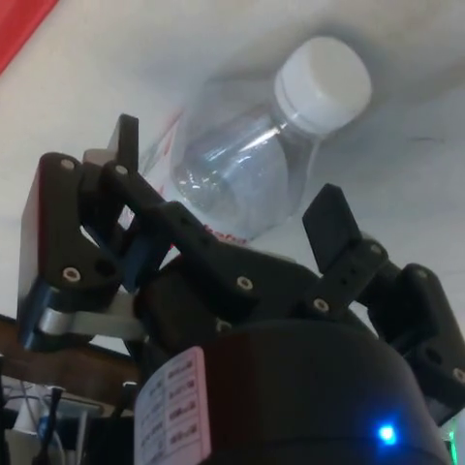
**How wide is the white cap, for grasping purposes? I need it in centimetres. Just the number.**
3.4

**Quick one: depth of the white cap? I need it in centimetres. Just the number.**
20.5

